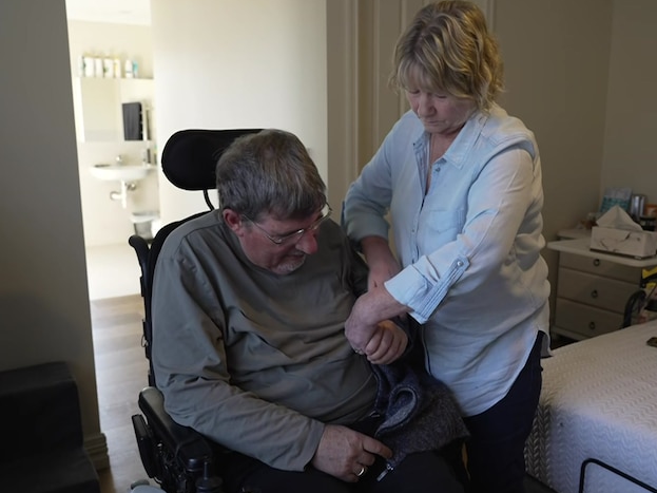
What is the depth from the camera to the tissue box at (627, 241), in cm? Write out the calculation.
Edge pixels: (589, 239), (656, 247)
Actual size parallel to the image plane ≈ 29.1 cm
Apparent size = √((656 - 589)² + (247 - 239)²) = 67 px
Focal length ≈ 620 px
Distance = focal length × actual size / apparent size = 620 × 29.1 / 67 = 269.3 cm
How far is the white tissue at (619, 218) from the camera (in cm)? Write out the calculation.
Edge pixels: (595, 223), (643, 229)
Actual size parallel to the image plane ≈ 21.8 cm
Apparent size = √((643 - 595)² + (229 - 223)²) = 48 px
Distance = focal length × actual size / apparent size = 620 × 21.8 / 48 = 281.6 cm
